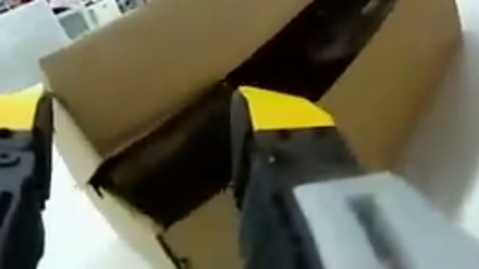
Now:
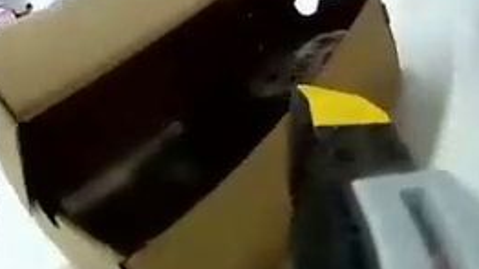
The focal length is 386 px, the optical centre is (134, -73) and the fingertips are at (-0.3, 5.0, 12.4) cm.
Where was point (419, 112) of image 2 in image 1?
out of view
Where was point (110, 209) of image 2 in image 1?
[159, 176]
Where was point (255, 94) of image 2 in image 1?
[312, 58]
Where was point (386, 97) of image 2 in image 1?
[444, 62]
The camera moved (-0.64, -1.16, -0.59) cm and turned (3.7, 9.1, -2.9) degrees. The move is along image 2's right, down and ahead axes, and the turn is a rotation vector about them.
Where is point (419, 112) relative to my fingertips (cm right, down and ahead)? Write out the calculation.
Same point in image 1: out of view, so can't triangulate
Depth by eye ≈ 20.9 cm
Right of the camera ≈ 21.8 cm
Down from the camera ≈ 14.2 cm
Offset = (right, down, depth) - fingertips = (21.8, 14.2, 20.9) - (-0.3, 5.0, 12.4) = (22.1, 9.2, 8.5) cm
Would closing now pinch that exact spot? no
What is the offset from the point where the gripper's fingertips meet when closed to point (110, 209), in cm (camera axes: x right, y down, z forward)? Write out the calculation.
Same point in image 1: (159, 176)
Lens distortion: too large to triangulate
Depth by eye ≈ 19.5 cm
Right of the camera ≈ -1.5 cm
Down from the camera ≈ 17.8 cm
Offset = (right, down, depth) - fingertips = (-1.5, 17.8, 19.5) - (-0.3, 5.0, 12.4) = (-1.2, 12.8, 7.1) cm
Would closing now pinch that exact spot? no
